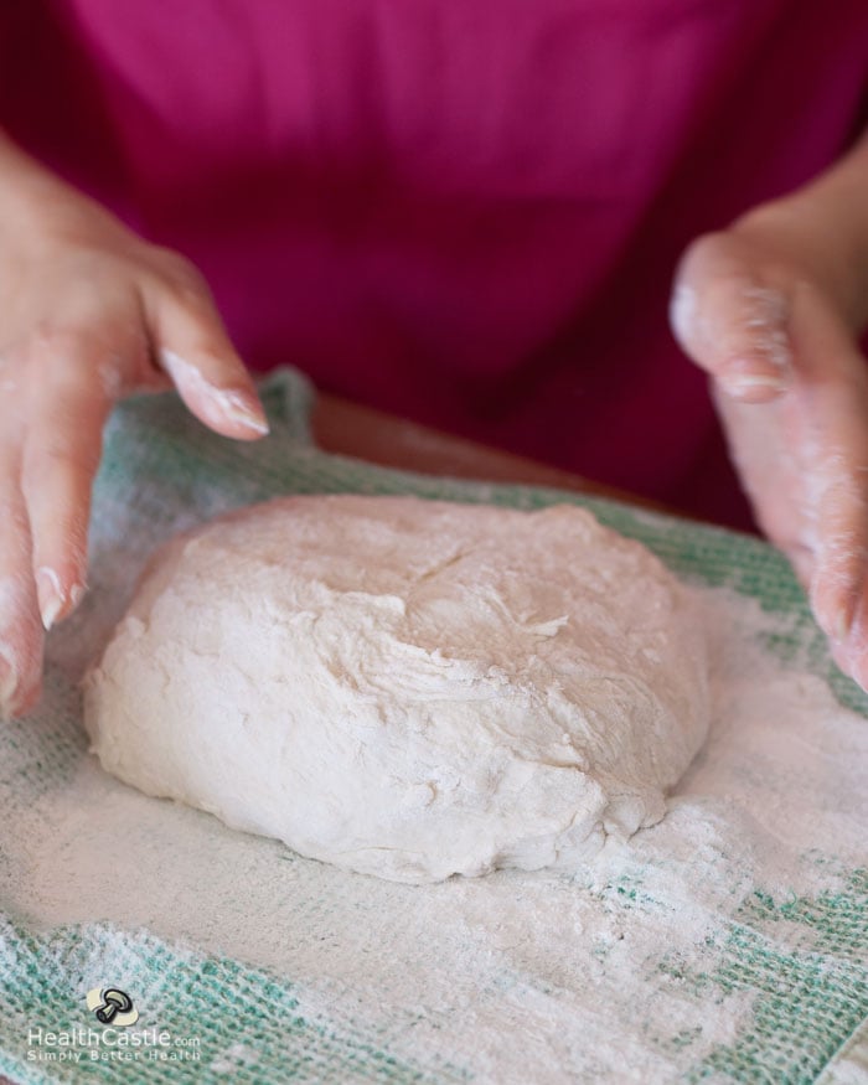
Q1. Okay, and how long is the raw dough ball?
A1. 0.19m

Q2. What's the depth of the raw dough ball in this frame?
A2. 0.57m

